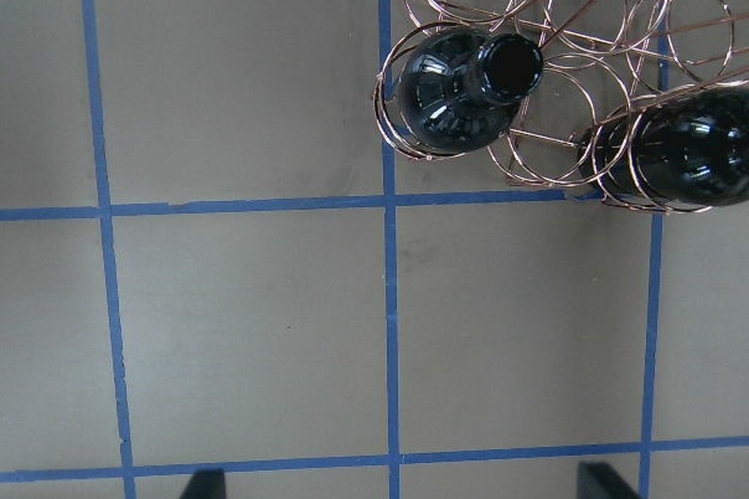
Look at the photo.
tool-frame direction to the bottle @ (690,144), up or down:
Up.
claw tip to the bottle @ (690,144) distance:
30.5 cm.
